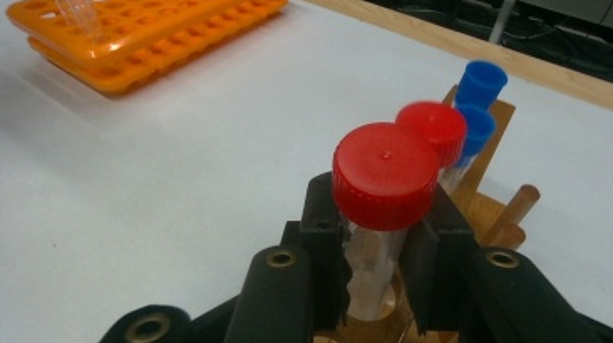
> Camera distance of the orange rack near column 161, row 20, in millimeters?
Approx. 312 millimeters.
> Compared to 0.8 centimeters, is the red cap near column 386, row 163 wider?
Yes.
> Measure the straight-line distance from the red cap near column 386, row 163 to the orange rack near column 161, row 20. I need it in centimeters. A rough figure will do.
Approx. 32 centimeters.
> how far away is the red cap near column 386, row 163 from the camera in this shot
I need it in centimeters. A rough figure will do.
Approx. 7 centimeters.
